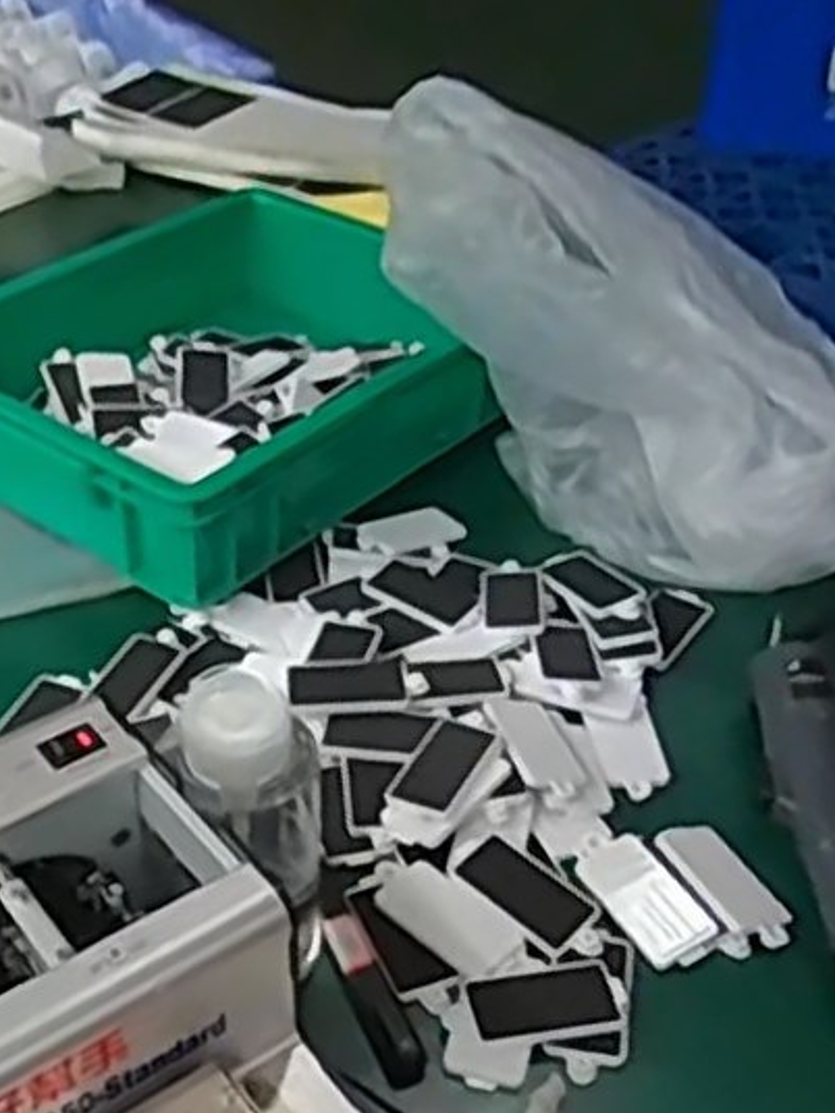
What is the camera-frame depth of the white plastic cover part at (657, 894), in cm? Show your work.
Edge pixels: (596, 843), (696, 963)
Physical size across the view ≈ 6.8 cm
Size in pixels = √((696 - 596)² + (963 - 843)²) = 156 px
Focal length ≈ 1380 px
Distance = focal length · physical size / size in pixels = 1380 · 6.8 / 156 = 60.2 cm
